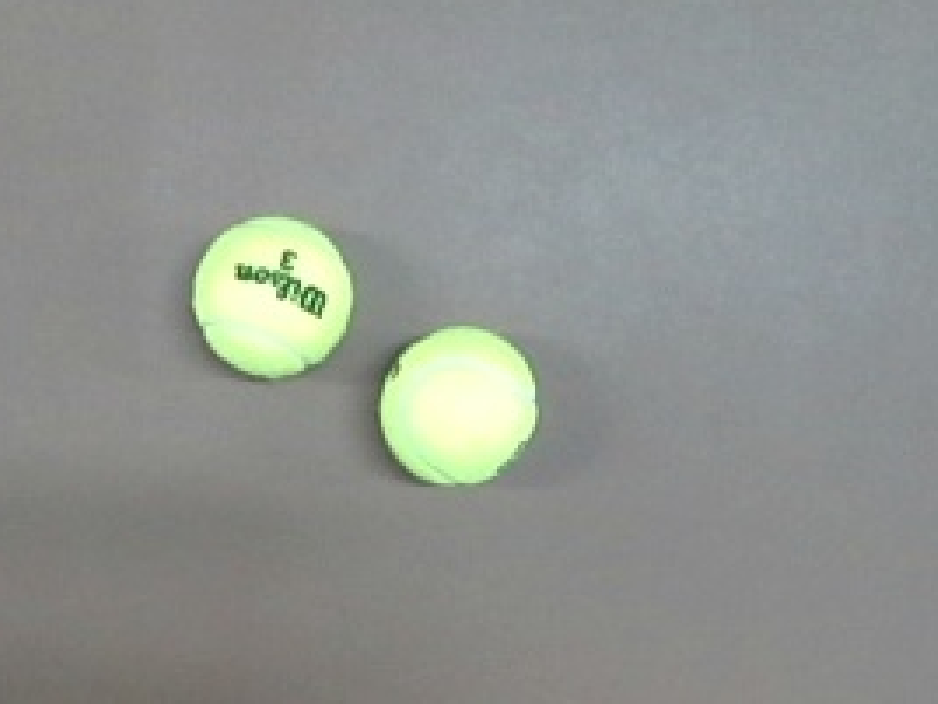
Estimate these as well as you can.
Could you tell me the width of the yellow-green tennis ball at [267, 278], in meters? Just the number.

0.066

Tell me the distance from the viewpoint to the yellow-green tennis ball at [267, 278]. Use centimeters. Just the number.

55.8

